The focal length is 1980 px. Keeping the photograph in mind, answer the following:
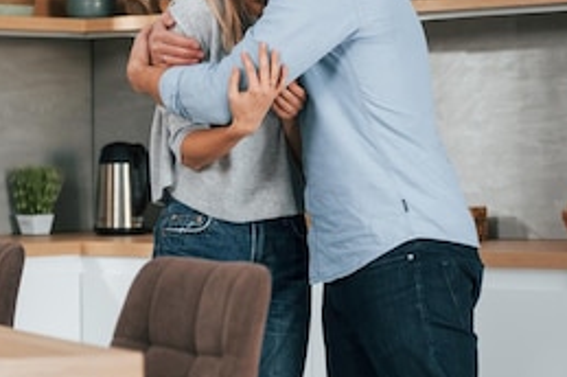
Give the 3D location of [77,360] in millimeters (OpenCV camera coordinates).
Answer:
(-242, 203, 2336)

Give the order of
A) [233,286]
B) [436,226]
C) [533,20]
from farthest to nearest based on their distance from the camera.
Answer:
[533,20]
[436,226]
[233,286]

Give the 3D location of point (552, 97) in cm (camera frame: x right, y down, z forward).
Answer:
(70, -24, 519)

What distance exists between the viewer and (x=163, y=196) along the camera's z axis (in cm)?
374

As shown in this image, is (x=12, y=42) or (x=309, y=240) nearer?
(x=309, y=240)

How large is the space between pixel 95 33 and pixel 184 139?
89.7 inches

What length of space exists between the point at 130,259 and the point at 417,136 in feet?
6.32

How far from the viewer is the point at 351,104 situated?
344 centimetres

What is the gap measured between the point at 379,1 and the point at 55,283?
2.10m

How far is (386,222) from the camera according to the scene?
11.1 ft

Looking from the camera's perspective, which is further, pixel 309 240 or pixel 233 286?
pixel 309 240

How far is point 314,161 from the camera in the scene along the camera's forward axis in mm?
3489

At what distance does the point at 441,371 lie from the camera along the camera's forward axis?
3.37 meters

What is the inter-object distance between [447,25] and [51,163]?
4.40 feet

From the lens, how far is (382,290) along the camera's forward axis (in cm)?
340

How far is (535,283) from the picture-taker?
4508 mm

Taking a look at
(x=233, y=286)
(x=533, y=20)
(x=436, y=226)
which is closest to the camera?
(x=233, y=286)

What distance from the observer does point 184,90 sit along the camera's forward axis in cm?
338

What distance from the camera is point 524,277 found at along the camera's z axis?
178 inches

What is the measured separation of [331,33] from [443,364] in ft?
1.93

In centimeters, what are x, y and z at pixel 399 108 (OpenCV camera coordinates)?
(20, -14, 344)

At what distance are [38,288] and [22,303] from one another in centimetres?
9
